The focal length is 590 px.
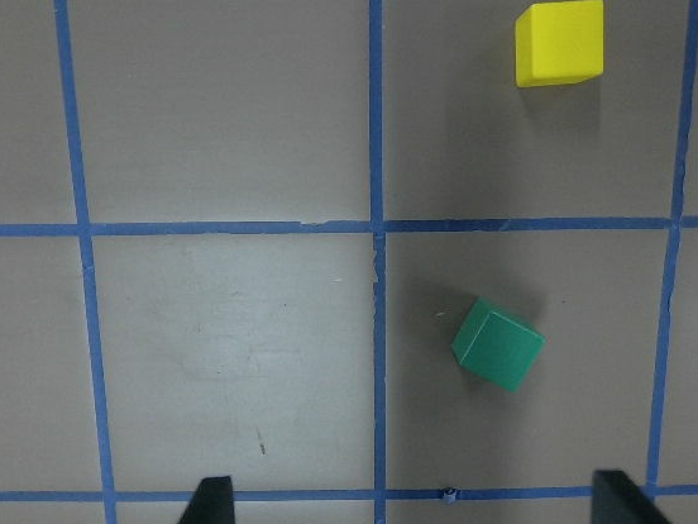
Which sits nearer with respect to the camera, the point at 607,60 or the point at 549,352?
the point at 607,60

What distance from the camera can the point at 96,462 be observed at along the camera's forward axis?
20.32 inches

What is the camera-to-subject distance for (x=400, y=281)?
1.587 ft

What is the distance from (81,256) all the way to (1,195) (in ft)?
0.255

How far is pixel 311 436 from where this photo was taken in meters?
0.508

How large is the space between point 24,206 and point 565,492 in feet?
1.703

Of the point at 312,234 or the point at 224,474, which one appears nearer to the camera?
the point at 312,234

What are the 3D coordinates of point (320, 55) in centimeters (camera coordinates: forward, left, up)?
(45.6, 2.2, 15.9)

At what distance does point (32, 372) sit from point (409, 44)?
413 mm

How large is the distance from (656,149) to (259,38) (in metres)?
0.323

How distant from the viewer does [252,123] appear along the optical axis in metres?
0.466

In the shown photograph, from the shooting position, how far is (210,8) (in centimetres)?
45.2

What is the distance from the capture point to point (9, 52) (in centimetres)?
46.1

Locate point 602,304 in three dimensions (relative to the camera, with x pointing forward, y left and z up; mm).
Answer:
(483, -211, -35)

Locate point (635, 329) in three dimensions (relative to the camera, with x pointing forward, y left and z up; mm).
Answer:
(486, -241, -57)

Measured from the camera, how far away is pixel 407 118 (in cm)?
46.2

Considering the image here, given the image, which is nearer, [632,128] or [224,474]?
[632,128]

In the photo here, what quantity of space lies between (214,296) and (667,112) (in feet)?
1.284

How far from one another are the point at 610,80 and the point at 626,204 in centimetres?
9.8

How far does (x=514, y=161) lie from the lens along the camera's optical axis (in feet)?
1.528

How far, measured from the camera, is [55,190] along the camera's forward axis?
0.478 metres
